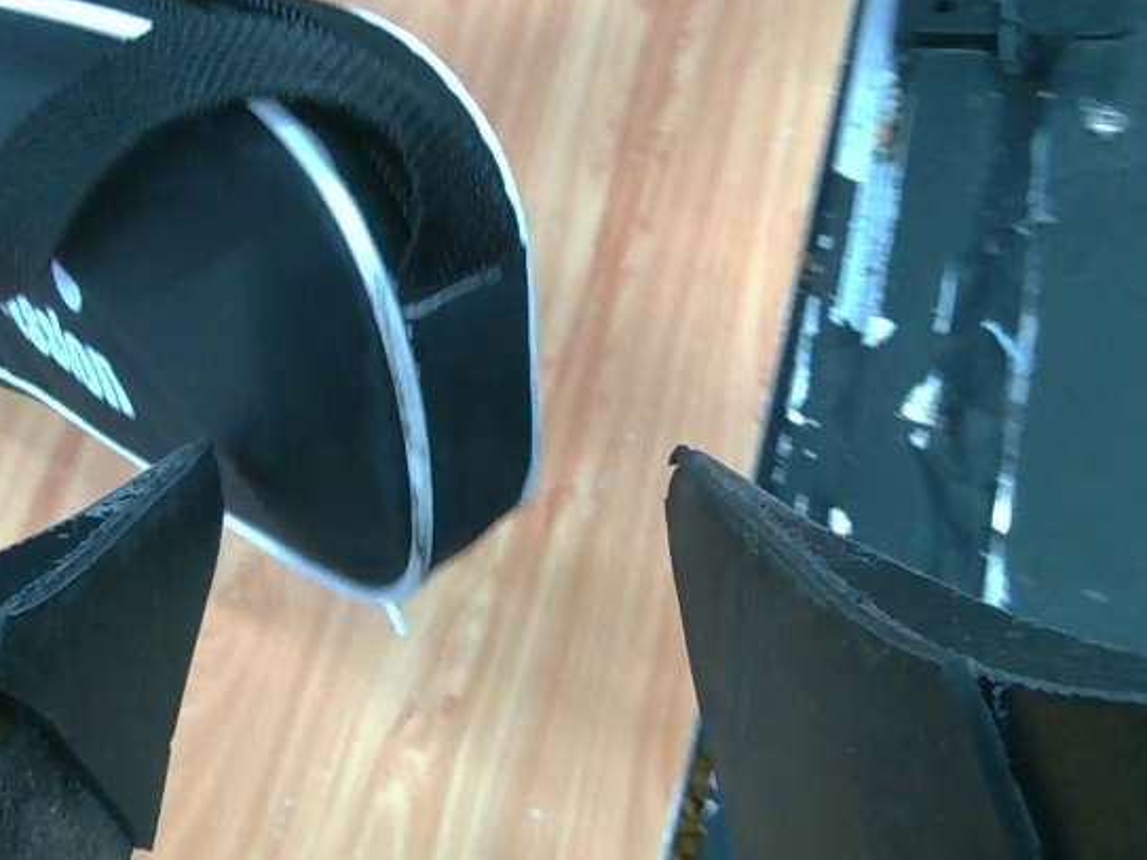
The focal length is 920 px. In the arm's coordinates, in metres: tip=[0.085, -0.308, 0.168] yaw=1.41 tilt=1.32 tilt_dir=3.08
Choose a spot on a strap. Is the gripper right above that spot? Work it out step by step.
Strap: pixel (216, 58)
Going straight down, the gripper lands at: (445, 468)
Gap right in the image ~ -0.009 m
Gap up in the image ~ 0.039 m
Image right, in the arm's axes = (cos(yaw), sin(yaw)) = (cos(1.41), sin(1.41)) = (0.160, 0.987)
Image up, in the arm's axes = (-sin(yaw), cos(yaw)) = (-0.987, 0.160)
Move = gap right * image right + gap up * image up = -0.009 * (0.160, 0.987) + 0.039 * (-0.987, 0.160) = (-0.040, -0.003) m
Goal = tip + move = (0.085, -0.308) + (-0.040, -0.003) = (0.045, -0.311) m
Length of the move = sqrt((-0.040)**2 + (-0.003)**2) = 0.040 m
Lined up (within 0.02 m)? 0.040 >= 0.02, so no
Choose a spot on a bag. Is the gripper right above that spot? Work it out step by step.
Bag: pixel (129, 174)
Going straight down, the gripper lands at: (445, 468)
Gap right in the image ~ -0.040 m
Gap up in the image ~ 0.042 m
Image right, in the arm's axes = (cos(yaw), sin(yaw)) = (cos(1.41), sin(1.41)) = (0.160, 0.987)
Image up, in the arm's axes = (-sin(yaw), cos(yaw)) = (-0.987, 0.160)
Move = gap right * image right + gap up * image up = -0.040 * (0.160, 0.987) + 0.042 * (-0.987, 0.160) = (-0.048, -0.033) m
Goal = tip + move = (0.085, -0.308) + (-0.048, -0.033) = (0.037, -0.341) m
Length of the move = sqrt((-0.048)**2 + (-0.033)**2) = 0.058 m
Lined up (within 0.02 m)? 0.058 >= 0.02, so no
